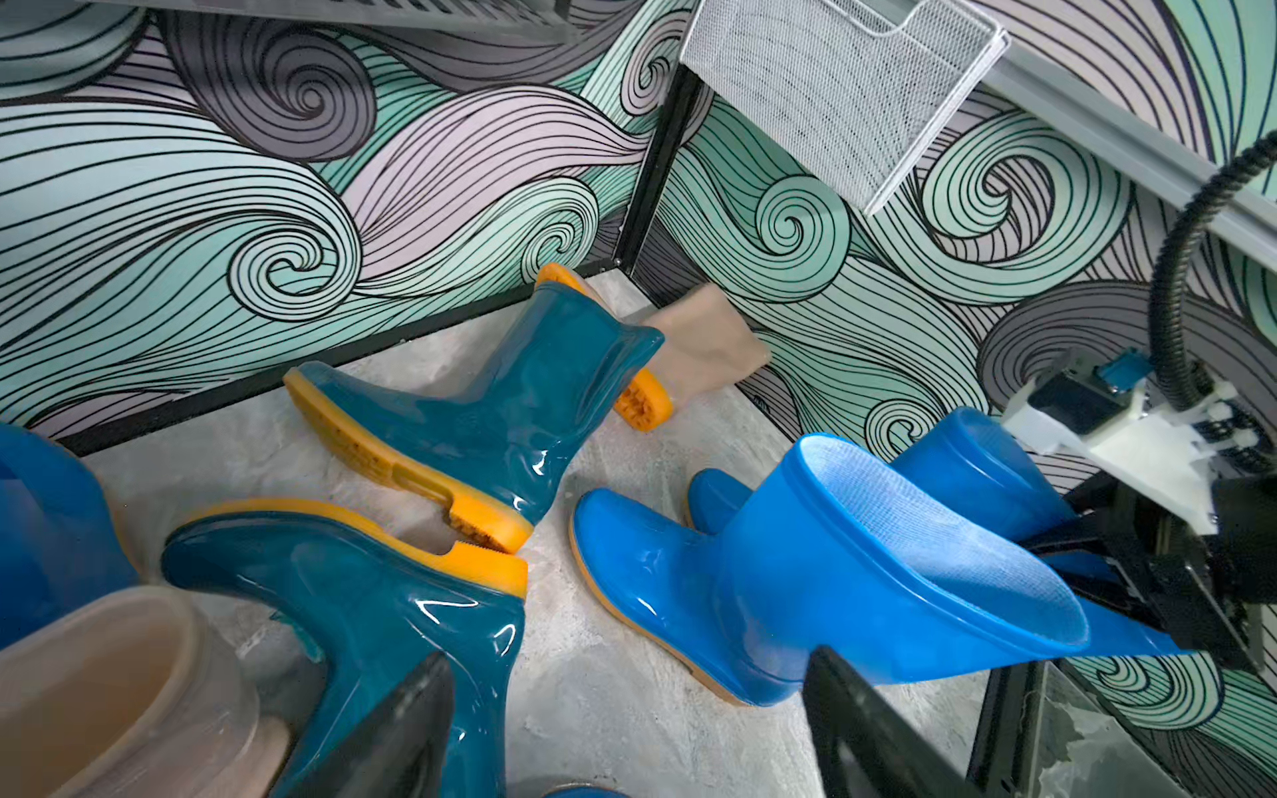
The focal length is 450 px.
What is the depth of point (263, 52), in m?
0.312
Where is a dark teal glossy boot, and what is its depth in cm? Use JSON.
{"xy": [388, 602], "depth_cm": 30.6}
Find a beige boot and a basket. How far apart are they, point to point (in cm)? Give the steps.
Beige boot: at (711, 353), depth ~ 63.9 cm
Basket: at (853, 87), depth ~ 42.1 cm
Difference in the image plane ~ 23.1 cm
Depth difference = 63.9 - 42.1 = 21.8 cm
Distance = sqrt(difference in the image plane**2 + depth difference**2) = sqrt(23.1**2 + 21.8**2) = 31.8 cm
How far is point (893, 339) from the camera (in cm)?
57.4
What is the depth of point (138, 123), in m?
0.294
